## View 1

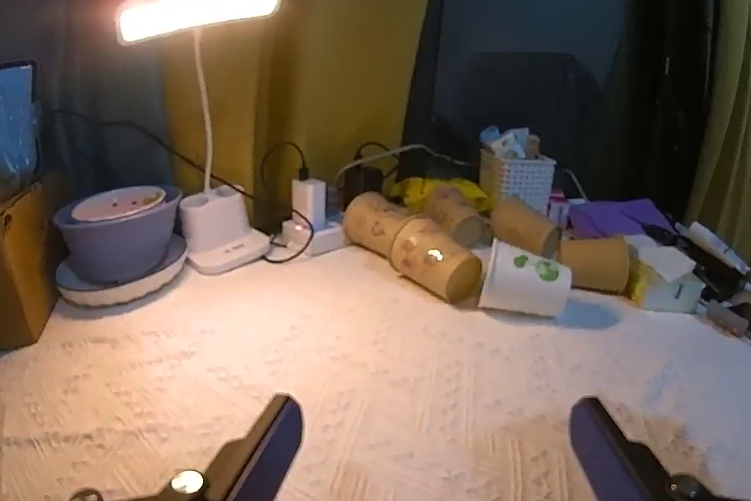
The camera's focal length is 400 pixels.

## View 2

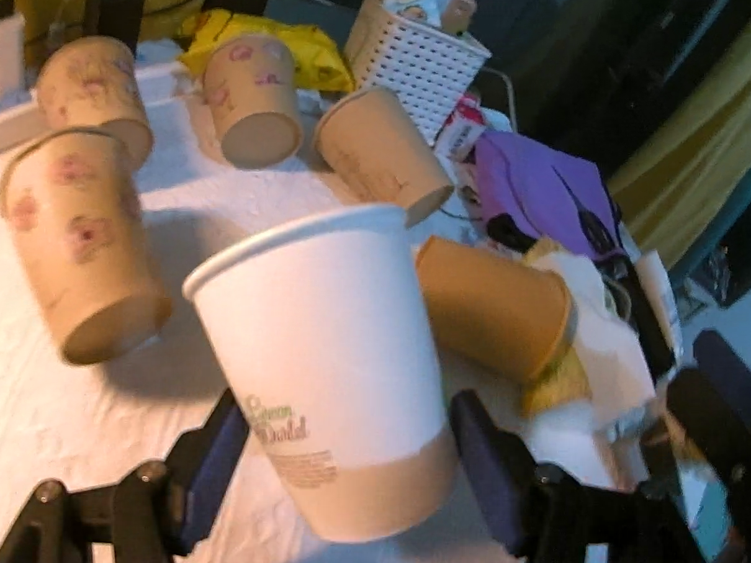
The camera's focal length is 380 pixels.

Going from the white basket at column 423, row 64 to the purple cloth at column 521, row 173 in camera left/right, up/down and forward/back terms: 11cm right, 7cm down and 6cm forward.
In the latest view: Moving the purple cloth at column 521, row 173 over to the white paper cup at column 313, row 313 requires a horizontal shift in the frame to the left.
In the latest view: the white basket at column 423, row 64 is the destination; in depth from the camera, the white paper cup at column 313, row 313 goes farther
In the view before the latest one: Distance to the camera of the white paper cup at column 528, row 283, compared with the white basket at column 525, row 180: closer.
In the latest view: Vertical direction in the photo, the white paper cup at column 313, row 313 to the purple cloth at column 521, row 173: up.
